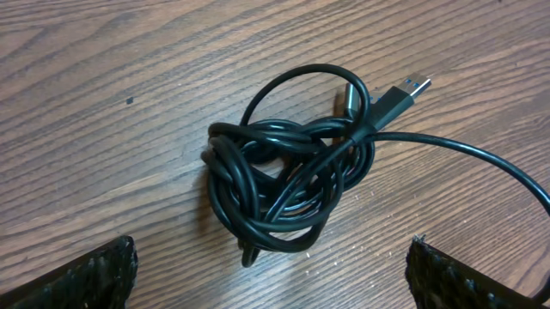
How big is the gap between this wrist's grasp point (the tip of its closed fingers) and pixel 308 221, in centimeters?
3.1

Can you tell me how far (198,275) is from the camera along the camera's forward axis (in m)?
0.164

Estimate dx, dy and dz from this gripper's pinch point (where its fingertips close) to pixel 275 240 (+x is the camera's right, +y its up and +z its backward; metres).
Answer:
(0.001, 0.000, -0.015)

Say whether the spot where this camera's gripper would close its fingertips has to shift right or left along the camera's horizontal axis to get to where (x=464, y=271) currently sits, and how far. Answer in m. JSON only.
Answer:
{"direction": "right", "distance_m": 0.049}

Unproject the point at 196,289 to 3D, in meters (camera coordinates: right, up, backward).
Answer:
(-0.046, -0.078, -0.162)

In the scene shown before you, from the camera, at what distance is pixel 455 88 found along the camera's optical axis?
246 mm

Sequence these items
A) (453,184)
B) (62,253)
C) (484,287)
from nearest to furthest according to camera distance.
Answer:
(484,287), (62,253), (453,184)

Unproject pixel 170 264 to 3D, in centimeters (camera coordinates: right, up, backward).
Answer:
(-6.1, -6.4, -16.2)

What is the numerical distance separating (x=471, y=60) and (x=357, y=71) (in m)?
0.122

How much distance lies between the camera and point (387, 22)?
0.814ft

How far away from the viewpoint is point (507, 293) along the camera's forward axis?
61mm

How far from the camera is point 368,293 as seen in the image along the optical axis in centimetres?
18.3

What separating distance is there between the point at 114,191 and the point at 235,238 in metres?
0.077

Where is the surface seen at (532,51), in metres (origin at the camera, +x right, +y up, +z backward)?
(0.260, 0.105, -0.281)

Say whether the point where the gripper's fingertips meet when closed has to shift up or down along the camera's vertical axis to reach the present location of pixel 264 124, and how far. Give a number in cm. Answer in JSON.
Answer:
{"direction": "up", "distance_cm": 5.3}

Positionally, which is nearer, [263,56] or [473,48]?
[263,56]

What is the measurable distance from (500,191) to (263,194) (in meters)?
0.199

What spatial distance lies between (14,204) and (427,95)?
0.296m

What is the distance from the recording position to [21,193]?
0.155 metres

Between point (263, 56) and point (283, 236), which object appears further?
point (263, 56)

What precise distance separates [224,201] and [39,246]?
11.8 centimetres

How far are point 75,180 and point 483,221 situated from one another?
287 mm

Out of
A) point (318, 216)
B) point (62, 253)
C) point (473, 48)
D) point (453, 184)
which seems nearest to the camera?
point (318, 216)

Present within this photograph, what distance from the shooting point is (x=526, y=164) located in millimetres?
240

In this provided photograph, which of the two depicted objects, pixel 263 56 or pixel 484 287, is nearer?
pixel 484 287

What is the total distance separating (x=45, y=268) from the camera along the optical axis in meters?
0.149

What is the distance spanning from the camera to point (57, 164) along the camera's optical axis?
163 millimetres
